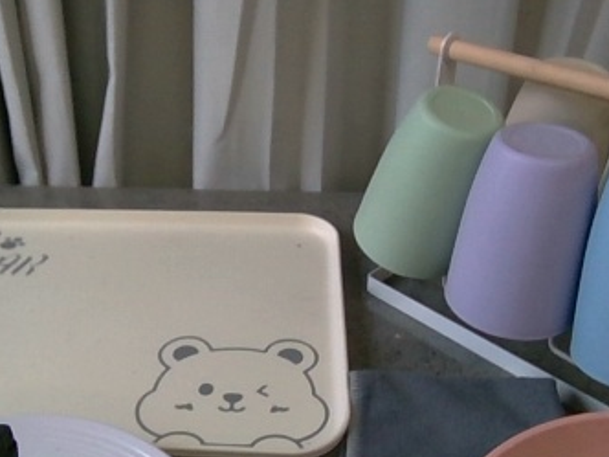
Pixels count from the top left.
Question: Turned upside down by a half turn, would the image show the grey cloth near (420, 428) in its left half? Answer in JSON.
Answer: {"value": "yes"}

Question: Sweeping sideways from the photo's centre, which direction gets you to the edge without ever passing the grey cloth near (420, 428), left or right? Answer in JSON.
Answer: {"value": "left"}

